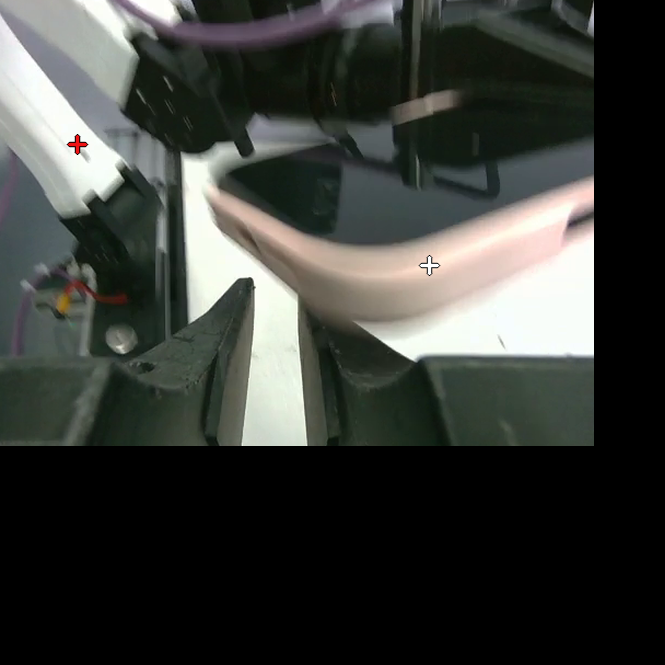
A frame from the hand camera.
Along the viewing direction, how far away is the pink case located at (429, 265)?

6.4 centimetres

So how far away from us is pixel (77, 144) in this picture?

36.6 centimetres

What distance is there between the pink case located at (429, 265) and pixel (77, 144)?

37.4 centimetres

